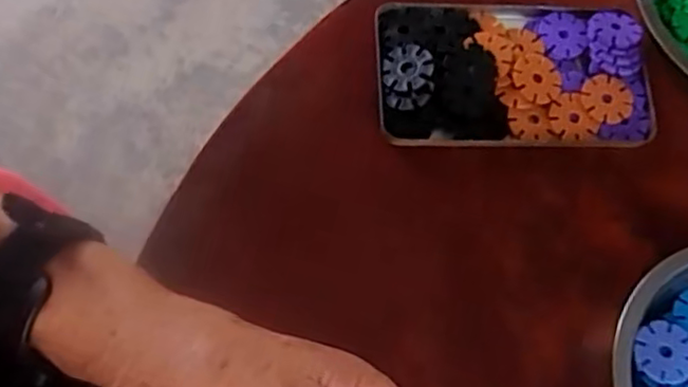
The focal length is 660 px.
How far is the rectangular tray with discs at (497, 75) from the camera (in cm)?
40.2
